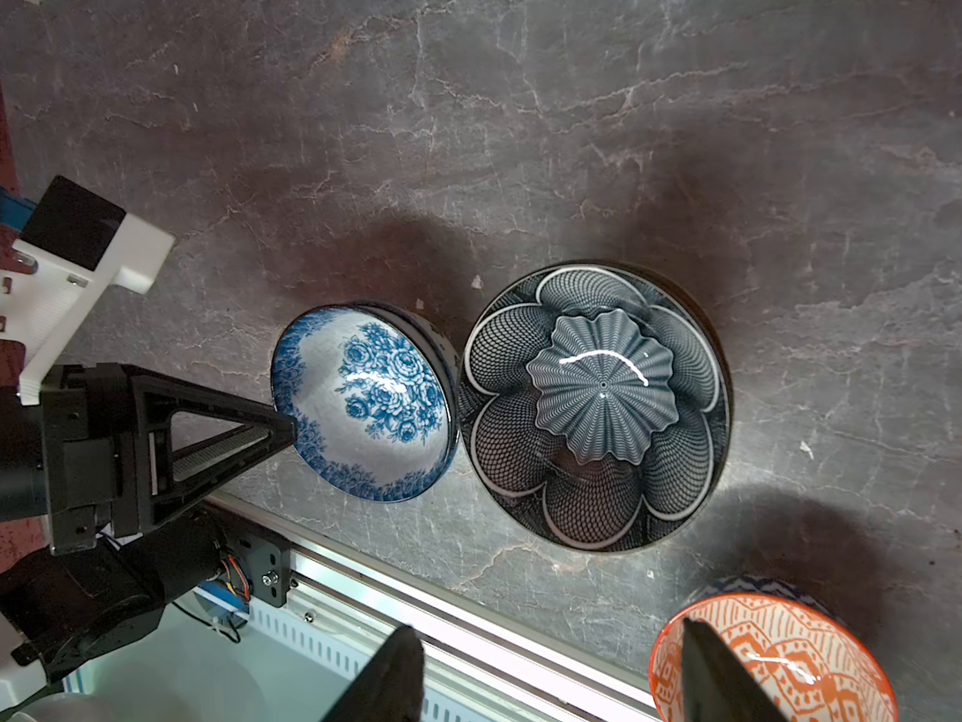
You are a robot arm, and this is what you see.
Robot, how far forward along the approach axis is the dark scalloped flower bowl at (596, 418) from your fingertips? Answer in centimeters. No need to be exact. 14 cm
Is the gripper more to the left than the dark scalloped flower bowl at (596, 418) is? yes
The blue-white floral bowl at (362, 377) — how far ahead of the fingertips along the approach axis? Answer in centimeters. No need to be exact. 20 cm
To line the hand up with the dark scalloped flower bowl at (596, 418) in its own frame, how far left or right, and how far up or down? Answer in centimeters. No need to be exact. right by 2 cm, down by 3 cm
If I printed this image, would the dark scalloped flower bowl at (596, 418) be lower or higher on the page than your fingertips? higher
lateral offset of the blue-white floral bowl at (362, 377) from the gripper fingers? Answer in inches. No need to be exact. left by 5 in
